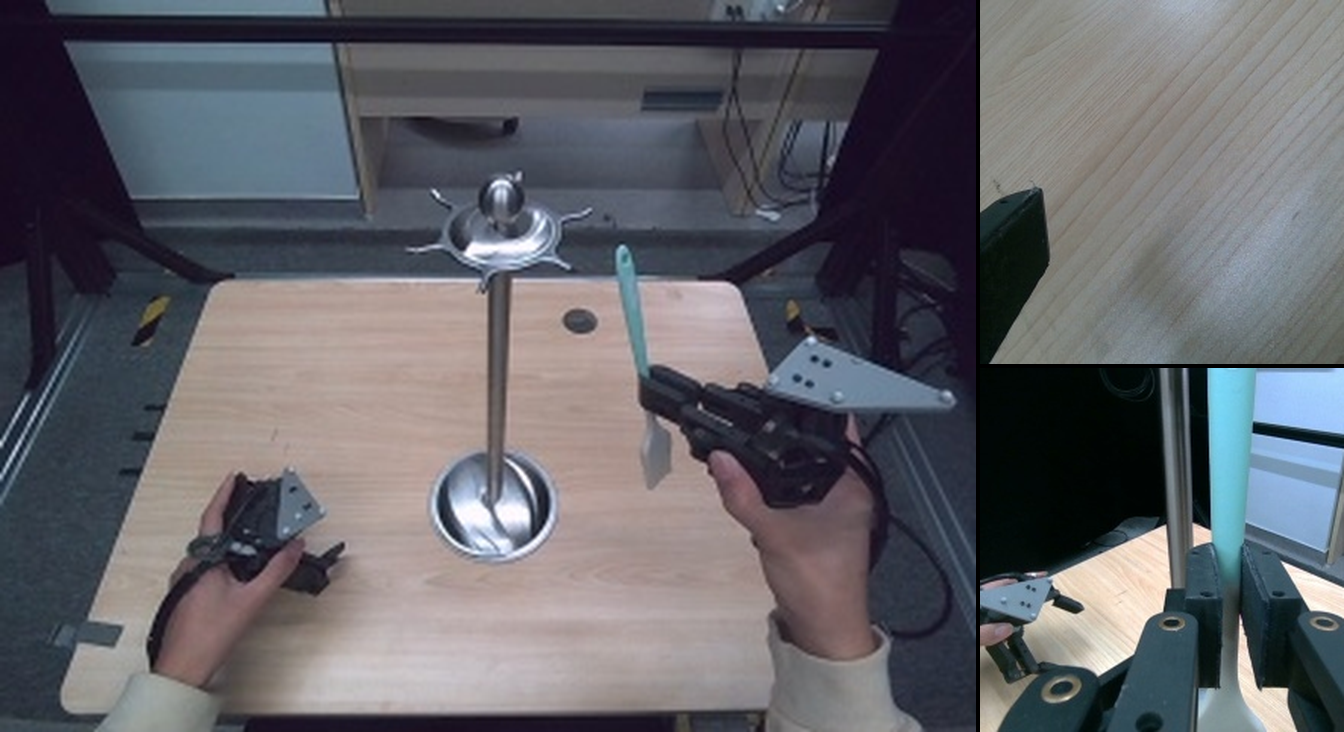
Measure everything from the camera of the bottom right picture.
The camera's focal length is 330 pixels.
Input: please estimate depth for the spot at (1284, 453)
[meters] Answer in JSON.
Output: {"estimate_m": 1.550}
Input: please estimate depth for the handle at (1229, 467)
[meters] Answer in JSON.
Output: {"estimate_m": 0.084}
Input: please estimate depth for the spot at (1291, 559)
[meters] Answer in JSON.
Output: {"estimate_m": 1.675}
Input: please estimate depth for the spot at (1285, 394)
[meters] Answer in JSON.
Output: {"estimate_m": 1.421}
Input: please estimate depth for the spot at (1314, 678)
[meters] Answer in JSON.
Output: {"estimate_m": 0.059}
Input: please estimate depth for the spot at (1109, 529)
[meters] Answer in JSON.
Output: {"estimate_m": 1.933}
